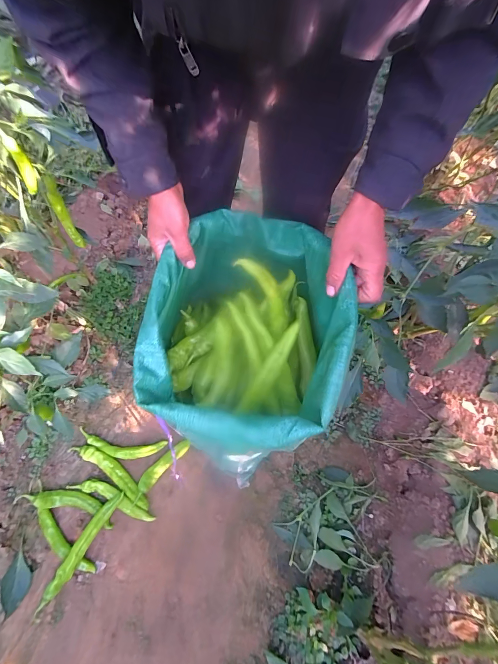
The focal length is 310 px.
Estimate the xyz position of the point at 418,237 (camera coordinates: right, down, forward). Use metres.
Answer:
(0.646, -0.360, 1.189)

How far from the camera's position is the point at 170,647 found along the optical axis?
2.289 ft

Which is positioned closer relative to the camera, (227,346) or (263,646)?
(227,346)

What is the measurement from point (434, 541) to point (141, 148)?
36.62 inches

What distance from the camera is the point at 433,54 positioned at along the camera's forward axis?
0.33 metres

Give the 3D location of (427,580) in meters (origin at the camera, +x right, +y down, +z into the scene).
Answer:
(0.371, 0.516, 0.649)

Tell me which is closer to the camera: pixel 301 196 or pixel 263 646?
pixel 301 196

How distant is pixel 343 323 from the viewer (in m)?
0.43

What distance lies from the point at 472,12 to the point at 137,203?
129.4 centimetres

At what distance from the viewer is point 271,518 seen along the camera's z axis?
2.636 feet

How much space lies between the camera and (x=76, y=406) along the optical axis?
952mm

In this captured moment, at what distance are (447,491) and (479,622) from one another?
0.23 metres

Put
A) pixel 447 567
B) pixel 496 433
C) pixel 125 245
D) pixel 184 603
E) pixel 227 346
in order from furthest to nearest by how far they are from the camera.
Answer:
pixel 125 245
pixel 496 433
pixel 184 603
pixel 447 567
pixel 227 346

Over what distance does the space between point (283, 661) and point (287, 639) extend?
3.5 centimetres

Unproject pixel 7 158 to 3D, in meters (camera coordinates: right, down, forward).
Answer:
(-0.415, -0.297, 0.537)

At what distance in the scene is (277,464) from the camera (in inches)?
34.12

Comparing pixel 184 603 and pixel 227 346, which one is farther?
pixel 184 603

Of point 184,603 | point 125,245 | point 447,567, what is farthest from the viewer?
point 125,245

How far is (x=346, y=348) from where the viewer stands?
408 mm

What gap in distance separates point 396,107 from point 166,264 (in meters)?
0.36

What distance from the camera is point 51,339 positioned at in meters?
1.01

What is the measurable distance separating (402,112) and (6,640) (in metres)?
1.22

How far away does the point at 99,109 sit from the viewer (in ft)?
1.27
